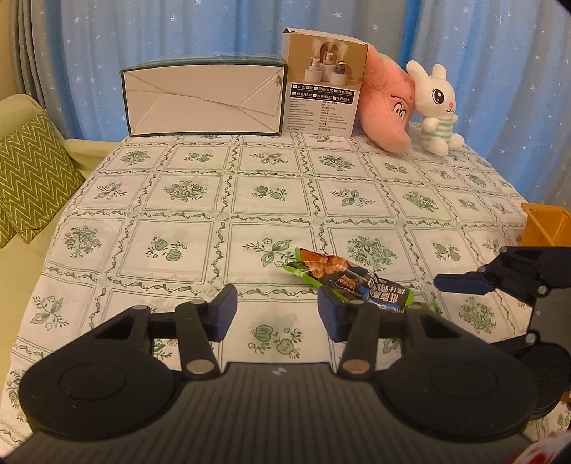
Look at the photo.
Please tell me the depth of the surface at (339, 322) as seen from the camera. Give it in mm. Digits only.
101
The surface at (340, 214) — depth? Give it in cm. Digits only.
29.1
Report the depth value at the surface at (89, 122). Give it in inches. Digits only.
33.0
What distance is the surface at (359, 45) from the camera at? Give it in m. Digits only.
0.350
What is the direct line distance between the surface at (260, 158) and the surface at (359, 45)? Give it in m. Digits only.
0.257
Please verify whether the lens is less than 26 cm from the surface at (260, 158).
no
